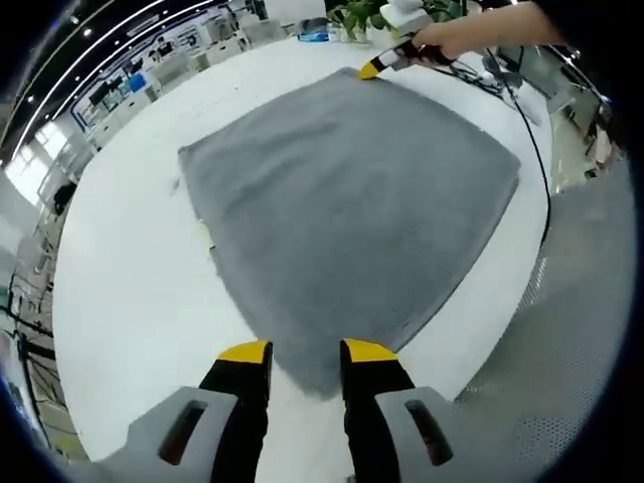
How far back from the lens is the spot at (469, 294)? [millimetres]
The z-distance from the camera to the spot at (469, 294) is 141 millimetres.
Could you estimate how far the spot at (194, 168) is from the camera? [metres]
The camera sees the spot at (194, 168) at a depth of 0.25 metres.
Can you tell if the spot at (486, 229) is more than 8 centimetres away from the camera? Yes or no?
Yes
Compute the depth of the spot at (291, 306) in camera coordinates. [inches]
The distance between the lens and the spot at (291, 306) is 6 inches.
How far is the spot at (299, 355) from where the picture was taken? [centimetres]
From the viewpoint of this photo, the spot at (299, 355) is 14 centimetres away.
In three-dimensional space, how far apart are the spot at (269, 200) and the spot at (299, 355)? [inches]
The spot at (269, 200) and the spot at (299, 355) sit about 6 inches from each other.
